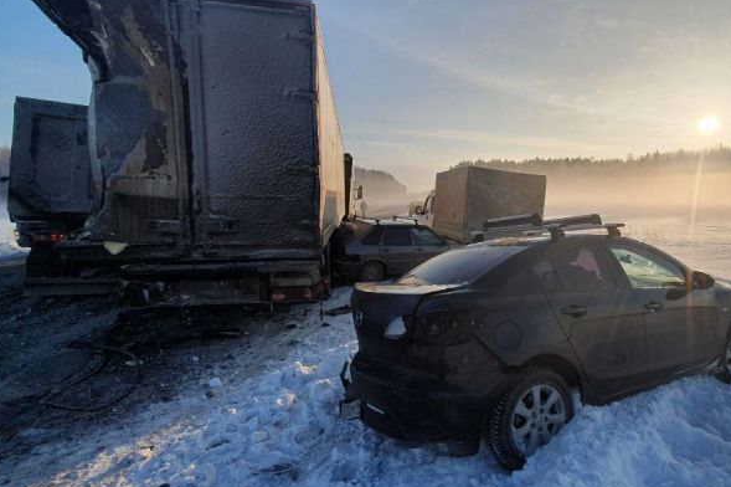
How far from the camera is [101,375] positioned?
5.01m

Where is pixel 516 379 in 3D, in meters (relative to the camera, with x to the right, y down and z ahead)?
(0.96, 0.86, 2.77)

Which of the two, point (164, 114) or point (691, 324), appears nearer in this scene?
point (691, 324)

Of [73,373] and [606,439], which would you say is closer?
[606,439]

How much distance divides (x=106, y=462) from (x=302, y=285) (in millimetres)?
2982

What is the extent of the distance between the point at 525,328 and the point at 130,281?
4.81 metres

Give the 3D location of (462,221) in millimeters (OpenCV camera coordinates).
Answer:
(3105, -694, 14023)

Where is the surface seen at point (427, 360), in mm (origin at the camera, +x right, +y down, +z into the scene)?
(381, 720, 2679)

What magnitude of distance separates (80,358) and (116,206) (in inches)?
81.0

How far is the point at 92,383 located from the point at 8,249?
17.4 meters

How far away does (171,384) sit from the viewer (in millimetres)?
4756

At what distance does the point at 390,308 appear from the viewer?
9.38 ft

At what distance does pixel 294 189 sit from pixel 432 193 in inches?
607

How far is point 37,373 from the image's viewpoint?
200 inches

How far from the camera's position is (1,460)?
3.32 m

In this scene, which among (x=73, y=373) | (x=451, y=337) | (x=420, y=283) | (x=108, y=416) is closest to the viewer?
(x=451, y=337)

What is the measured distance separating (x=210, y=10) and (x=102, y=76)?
1.44m

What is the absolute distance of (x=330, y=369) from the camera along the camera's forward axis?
4.37 m

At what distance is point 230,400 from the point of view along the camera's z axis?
13.6 ft

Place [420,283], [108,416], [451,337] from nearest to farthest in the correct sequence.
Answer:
[451,337]
[420,283]
[108,416]

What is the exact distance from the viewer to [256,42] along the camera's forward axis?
5.16 metres

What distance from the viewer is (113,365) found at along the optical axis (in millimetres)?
5303
